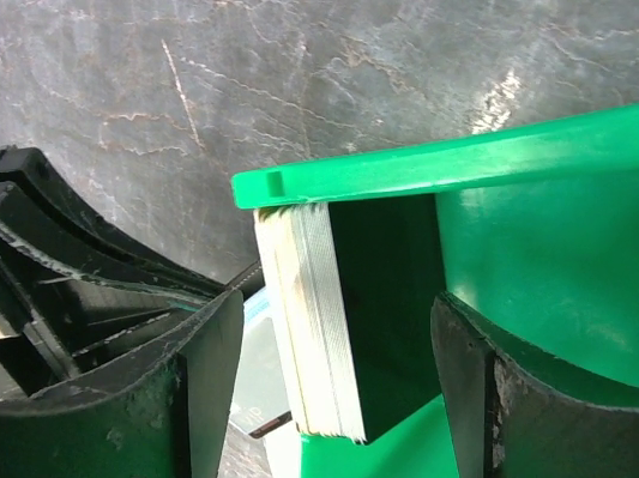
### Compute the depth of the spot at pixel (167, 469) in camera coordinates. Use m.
About 0.086 m.

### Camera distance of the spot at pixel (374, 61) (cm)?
About 18.7 cm.

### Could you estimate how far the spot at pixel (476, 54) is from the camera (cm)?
About 16.2 cm.

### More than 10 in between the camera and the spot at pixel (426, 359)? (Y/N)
N.

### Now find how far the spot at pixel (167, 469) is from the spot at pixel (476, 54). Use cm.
About 15.5 cm.

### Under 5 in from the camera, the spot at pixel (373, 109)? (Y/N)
N.

